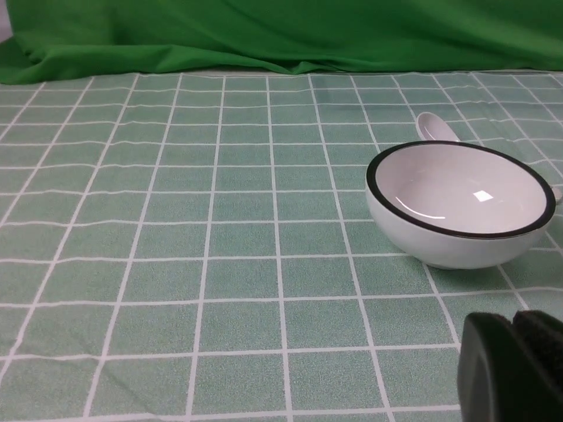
In camera coordinates, point column 47, row 381 has a depth of 0.27m.
In camera coordinates, point column 40, row 17 has a depth of 0.58m.
In camera coordinates, point column 501, row 190 has a depth of 0.35m.
